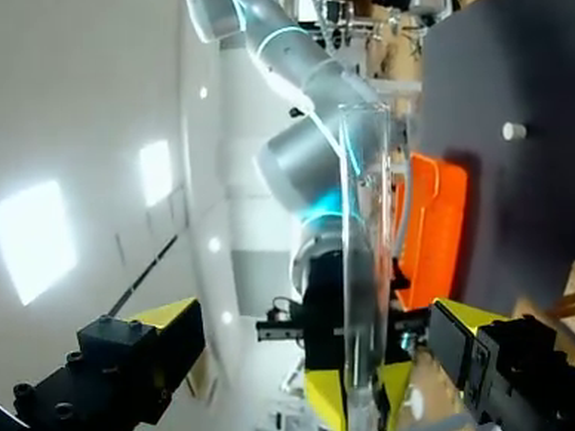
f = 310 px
In this image, the depth of the tube near 365,234 is roughly 0.1 m.
In this image, the depth of pixel 264,366 is roughly 5.3 m.
In this image, the depth of pixel 519,114 is roughly 0.3 m.
